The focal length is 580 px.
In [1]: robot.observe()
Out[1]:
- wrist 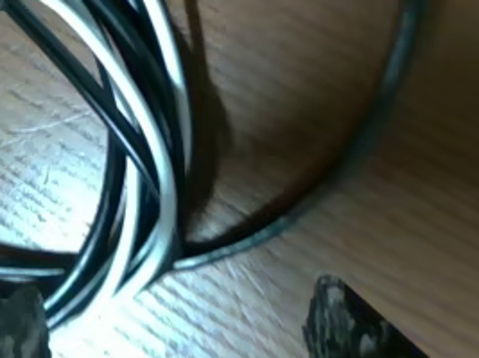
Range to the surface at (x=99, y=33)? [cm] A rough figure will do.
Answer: 12cm
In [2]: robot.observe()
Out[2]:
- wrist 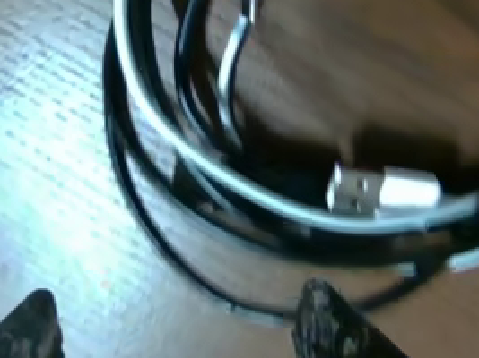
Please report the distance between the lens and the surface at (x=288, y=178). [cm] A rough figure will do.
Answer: 17cm
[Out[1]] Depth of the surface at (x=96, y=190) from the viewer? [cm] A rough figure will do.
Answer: 14cm
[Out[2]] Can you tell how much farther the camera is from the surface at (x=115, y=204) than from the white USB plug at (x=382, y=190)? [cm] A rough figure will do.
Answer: 3cm
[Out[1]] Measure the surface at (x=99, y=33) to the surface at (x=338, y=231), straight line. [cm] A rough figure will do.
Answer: 7cm
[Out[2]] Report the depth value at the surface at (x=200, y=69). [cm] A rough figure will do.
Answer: 16cm
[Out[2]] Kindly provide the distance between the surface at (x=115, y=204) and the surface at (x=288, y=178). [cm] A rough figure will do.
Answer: 6cm
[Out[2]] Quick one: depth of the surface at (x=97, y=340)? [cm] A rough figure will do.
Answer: 21cm
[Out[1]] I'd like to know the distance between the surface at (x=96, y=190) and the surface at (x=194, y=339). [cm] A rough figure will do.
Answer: 4cm
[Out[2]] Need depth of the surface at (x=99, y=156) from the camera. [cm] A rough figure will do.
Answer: 18cm
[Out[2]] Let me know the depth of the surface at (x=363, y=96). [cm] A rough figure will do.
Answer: 16cm
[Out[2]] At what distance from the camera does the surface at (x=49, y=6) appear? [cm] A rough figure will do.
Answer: 16cm
